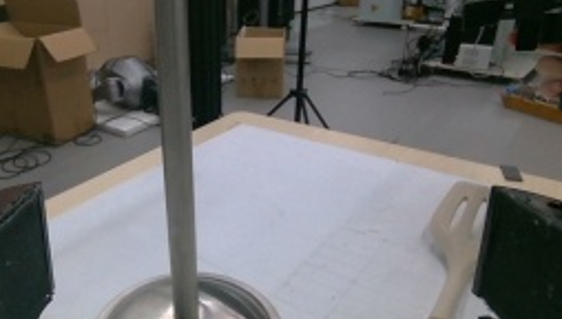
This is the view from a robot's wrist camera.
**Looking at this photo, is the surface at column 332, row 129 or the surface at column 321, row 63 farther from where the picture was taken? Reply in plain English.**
Ranking the surface at column 332, row 129 and the surface at column 321, row 63 by depth, the farther comes out as the surface at column 321, row 63.

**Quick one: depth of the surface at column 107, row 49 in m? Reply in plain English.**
The estimated depth of the surface at column 107, row 49 from the camera is 2.97 m.

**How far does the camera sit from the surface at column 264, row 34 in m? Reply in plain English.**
The estimated depth of the surface at column 264, row 34 from the camera is 3.11 m.

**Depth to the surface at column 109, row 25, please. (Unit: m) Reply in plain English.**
The surface at column 109, row 25 has a depth from the camera of 2.96 m.

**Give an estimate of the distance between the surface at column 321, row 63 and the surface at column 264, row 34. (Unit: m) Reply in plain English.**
distance from the surface at column 321, row 63 to the surface at column 264, row 34 is roughly 0.78 m

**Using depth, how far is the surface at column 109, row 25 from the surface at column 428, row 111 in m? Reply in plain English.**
A string stretched from the surface at column 109, row 25 to the surface at column 428, row 111 would measure 2.00 m.

